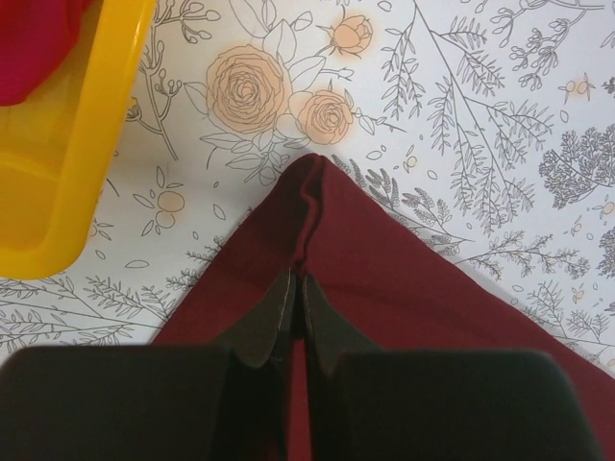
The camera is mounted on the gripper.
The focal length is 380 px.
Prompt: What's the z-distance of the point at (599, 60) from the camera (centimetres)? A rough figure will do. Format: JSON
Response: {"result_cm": 21}

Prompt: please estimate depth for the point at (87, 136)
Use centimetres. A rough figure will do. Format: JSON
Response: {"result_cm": 11}

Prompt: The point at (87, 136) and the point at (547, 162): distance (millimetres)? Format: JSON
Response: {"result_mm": 250}

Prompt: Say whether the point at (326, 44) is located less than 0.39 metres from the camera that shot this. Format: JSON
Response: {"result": true}

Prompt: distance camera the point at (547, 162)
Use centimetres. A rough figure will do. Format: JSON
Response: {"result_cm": 23}

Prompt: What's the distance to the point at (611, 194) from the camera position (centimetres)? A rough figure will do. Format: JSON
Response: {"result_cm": 26}

